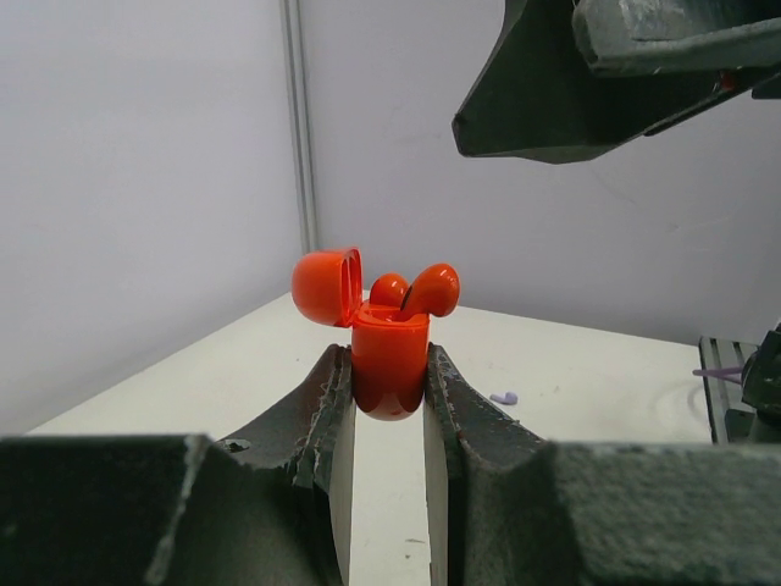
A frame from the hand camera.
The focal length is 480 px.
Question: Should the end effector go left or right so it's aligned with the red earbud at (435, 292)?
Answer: Right

